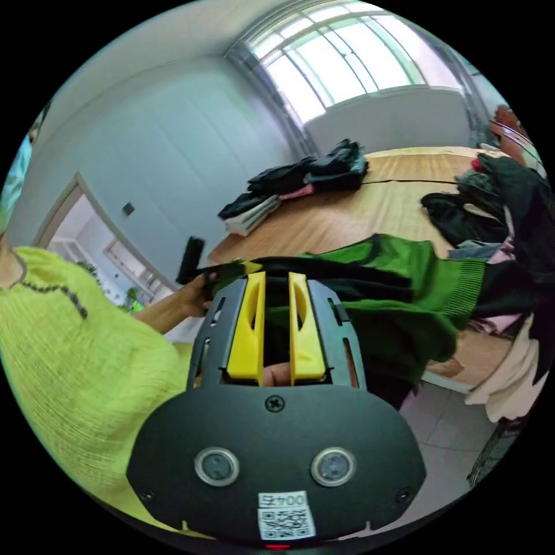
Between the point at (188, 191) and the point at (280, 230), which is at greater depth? The point at (188, 191).
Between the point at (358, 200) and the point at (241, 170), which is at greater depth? The point at (241, 170).
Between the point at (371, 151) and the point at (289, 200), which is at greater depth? The point at (371, 151).
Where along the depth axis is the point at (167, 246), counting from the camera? About 1.69 m.
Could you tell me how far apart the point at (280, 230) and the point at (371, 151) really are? About 2.30 m.
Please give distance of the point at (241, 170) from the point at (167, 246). About 1.54 m.
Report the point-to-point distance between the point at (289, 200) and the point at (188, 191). About 1.37 m.
